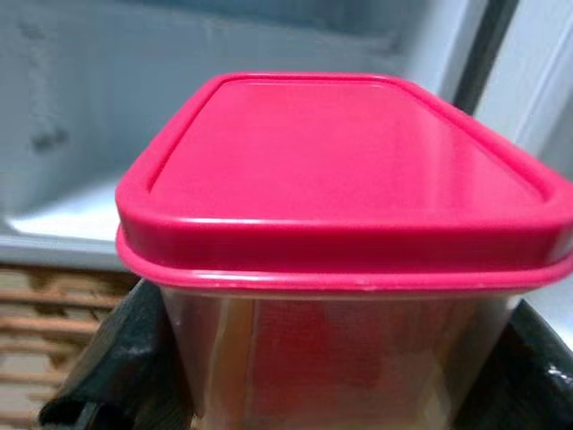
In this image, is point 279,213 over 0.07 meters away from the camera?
no
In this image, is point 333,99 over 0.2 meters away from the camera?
no
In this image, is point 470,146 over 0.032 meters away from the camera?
yes
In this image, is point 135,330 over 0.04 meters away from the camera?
yes
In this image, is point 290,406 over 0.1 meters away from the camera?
no
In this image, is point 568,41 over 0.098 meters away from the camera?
yes
